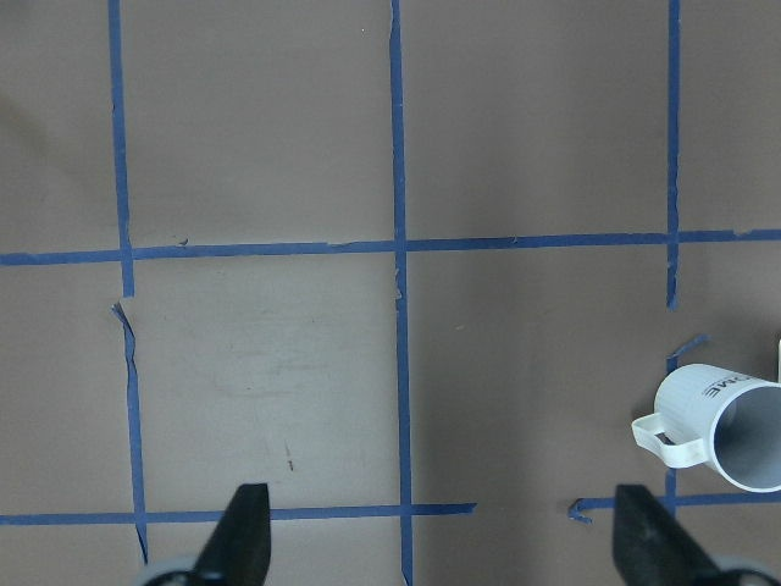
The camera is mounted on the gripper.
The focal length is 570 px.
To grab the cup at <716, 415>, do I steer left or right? right
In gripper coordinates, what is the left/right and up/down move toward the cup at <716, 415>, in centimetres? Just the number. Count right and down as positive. (22.2, 5.9)
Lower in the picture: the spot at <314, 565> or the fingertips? the spot at <314, 565>
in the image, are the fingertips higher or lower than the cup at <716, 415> lower
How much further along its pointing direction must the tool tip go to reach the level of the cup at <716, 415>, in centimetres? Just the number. 25.0
